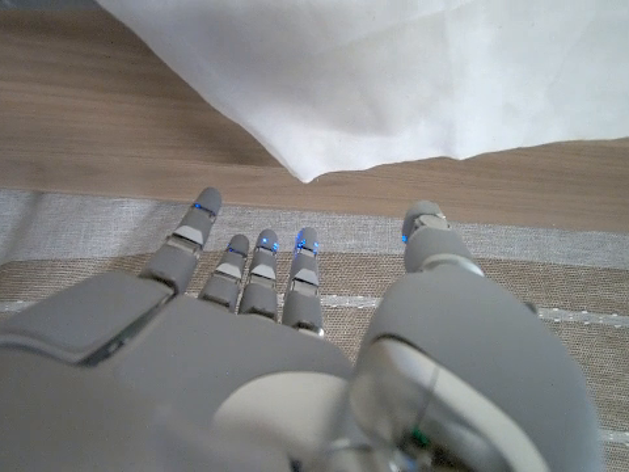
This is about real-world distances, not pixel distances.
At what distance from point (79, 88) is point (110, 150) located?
0.272ft

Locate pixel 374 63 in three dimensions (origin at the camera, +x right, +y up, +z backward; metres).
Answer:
(0.027, 0.074, -0.140)

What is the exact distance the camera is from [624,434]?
0.313 metres

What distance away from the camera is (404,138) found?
0.194 meters

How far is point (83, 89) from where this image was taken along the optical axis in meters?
0.179

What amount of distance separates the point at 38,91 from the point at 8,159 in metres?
0.171

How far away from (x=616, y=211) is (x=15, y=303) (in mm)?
659

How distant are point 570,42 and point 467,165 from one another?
10.9 cm

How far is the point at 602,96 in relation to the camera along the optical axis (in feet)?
0.501

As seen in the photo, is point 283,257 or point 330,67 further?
point 283,257

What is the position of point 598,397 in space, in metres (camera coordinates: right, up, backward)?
(0.298, -0.158, -0.321)

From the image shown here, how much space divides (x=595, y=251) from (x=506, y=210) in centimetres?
14.0

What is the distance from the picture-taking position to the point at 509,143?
0.193m

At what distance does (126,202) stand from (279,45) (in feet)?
1.074

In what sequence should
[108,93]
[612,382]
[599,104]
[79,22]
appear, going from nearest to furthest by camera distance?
1. [79,22]
2. [599,104]
3. [108,93]
4. [612,382]

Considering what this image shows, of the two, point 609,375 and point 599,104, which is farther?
point 609,375

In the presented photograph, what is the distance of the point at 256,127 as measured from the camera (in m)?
0.184

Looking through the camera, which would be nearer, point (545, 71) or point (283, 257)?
point (545, 71)

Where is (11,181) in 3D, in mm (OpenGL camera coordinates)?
(-380, 63, -344)

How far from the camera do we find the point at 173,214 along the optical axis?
1.193 ft

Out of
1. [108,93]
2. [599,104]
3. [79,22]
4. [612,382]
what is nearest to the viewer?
[79,22]

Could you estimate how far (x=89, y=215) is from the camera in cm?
36.1

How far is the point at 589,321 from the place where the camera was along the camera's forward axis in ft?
1.111
